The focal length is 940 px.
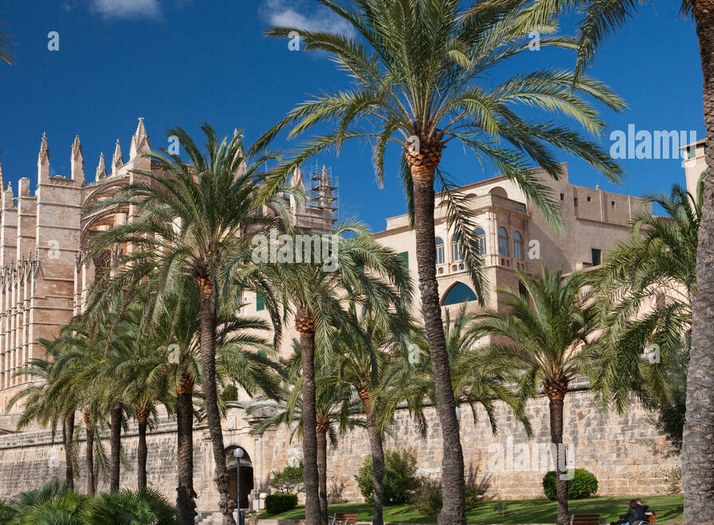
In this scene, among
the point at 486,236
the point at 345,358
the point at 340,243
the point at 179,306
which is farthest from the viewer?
the point at 486,236

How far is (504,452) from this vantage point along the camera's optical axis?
97.2ft

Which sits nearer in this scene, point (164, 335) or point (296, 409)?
point (164, 335)

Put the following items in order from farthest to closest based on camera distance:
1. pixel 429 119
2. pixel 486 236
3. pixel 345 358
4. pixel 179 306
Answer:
1. pixel 486 236
2. pixel 345 358
3. pixel 179 306
4. pixel 429 119

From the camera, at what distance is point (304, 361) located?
17601 mm

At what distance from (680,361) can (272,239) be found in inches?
389

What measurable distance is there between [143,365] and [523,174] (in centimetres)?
1155

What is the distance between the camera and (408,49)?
13437mm

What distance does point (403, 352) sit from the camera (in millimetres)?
19360

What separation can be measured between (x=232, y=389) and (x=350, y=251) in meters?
22.0

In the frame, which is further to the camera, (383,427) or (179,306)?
(383,427)

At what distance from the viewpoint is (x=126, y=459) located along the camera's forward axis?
40661 mm

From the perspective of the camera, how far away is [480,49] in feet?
46.2

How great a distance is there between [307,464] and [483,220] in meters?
24.8

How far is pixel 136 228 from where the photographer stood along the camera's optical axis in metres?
18.8

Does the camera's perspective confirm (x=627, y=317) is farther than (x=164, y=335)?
No

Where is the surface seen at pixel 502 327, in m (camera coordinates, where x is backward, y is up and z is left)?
(-22.26, -1.53, -3.42)

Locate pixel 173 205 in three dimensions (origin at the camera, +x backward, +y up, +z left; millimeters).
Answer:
(-18802, 1154, 3714)

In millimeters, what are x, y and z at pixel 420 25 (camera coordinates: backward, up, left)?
(-13529, 3376, -894)

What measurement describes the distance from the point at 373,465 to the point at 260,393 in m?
13.7

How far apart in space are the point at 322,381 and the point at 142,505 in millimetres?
11634

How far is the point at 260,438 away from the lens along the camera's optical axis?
37.4 metres

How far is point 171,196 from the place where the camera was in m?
19.5
